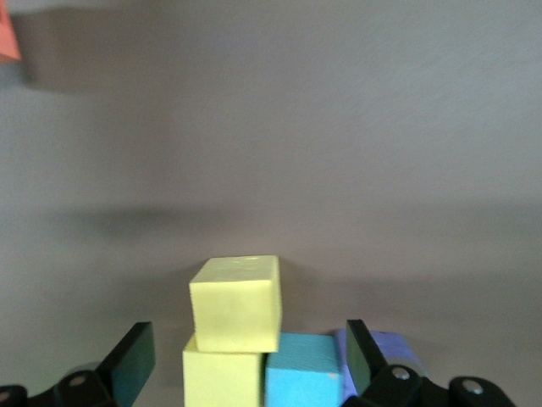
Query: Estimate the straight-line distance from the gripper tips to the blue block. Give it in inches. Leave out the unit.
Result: 4.8
